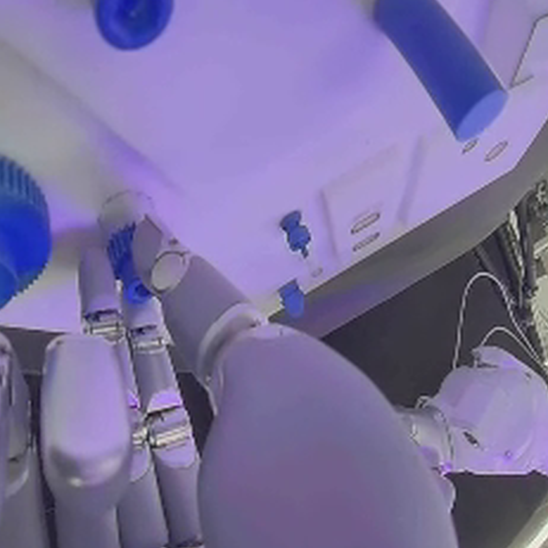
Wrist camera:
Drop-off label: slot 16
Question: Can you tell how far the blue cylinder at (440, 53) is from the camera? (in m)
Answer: 0.071 m.

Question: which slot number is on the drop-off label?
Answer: Slot 16

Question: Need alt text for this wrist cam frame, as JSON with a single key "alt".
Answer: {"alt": "A robot hand gripping a small ridged part on a pale panel with other parts attached"}

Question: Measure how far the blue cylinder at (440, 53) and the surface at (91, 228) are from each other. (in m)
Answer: 0.128 m.

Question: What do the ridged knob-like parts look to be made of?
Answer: They look like they're made of plastic.

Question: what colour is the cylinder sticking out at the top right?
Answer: Blue

